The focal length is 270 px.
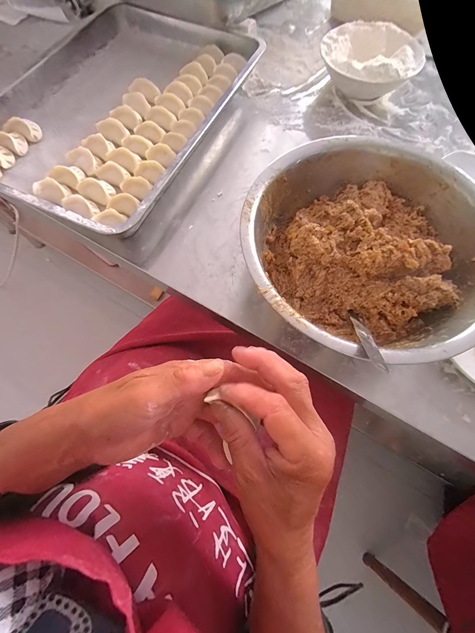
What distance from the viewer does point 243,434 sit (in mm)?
177

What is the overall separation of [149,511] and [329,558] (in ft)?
2.722

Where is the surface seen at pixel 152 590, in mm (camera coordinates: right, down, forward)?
(-59, 191, 190)

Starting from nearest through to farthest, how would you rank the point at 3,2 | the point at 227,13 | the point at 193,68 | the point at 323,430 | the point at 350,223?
1. the point at 323,430
2. the point at 350,223
3. the point at 227,13
4. the point at 193,68
5. the point at 3,2

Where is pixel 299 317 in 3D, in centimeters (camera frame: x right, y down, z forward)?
(5.9, 0.1, 25.9)

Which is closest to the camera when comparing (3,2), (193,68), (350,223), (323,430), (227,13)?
(323,430)

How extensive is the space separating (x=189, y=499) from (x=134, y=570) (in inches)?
2.58

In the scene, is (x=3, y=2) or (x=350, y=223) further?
(x=3, y=2)

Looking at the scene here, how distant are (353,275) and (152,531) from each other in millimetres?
318

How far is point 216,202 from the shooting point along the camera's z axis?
16.47 inches

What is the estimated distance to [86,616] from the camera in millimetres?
166

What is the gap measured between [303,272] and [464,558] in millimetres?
559

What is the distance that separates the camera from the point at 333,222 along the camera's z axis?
333mm

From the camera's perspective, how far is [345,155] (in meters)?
0.350

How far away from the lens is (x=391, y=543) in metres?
0.708

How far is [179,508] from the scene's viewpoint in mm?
236

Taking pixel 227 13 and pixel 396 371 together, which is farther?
pixel 227 13

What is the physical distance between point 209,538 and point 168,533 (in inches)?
1.51

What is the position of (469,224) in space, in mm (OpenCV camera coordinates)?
(272, -108, 321)

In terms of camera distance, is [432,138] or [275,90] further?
[275,90]

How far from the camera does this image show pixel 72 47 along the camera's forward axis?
0.502 m

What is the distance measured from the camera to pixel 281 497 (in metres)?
0.158

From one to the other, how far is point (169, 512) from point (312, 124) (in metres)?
0.587
